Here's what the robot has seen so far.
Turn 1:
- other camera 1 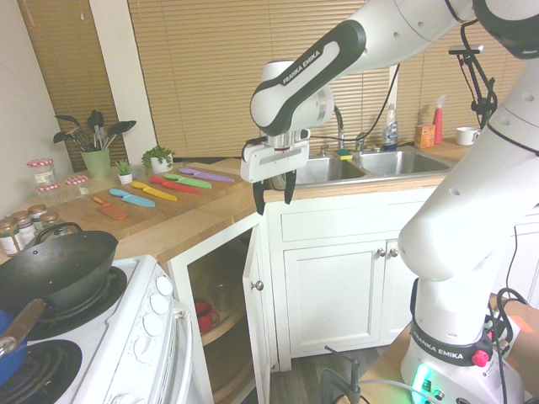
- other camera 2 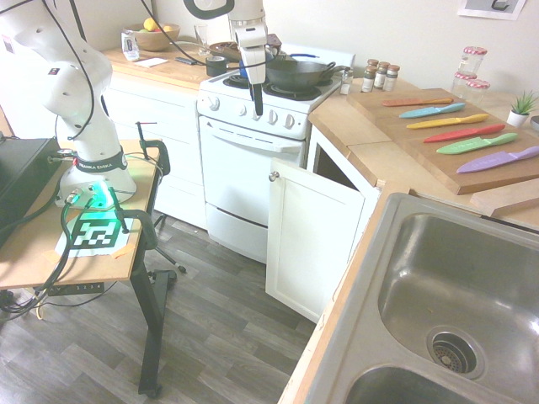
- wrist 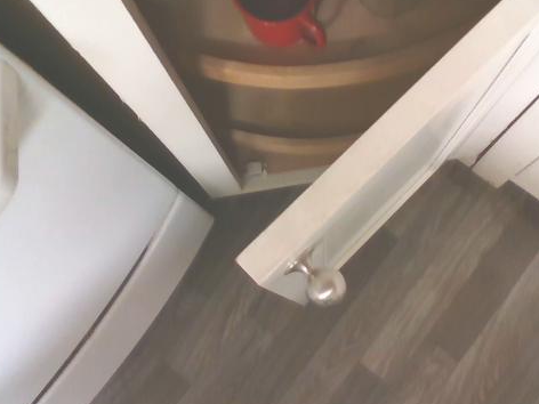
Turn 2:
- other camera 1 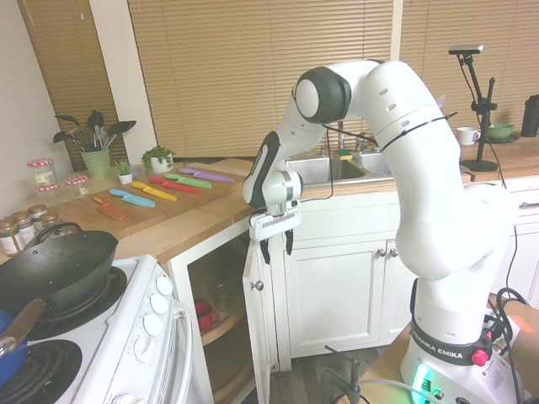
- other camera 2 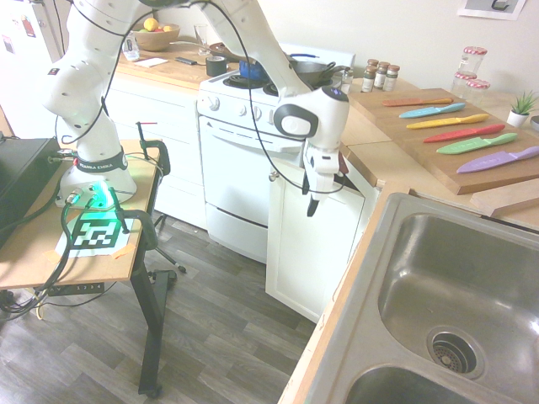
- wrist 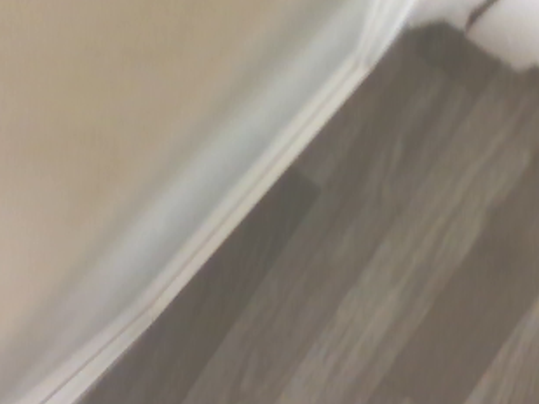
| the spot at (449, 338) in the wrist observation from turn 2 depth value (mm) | 880 |
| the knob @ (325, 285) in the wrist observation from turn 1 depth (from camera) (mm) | 392 |
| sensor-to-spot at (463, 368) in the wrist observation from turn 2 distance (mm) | 881 |
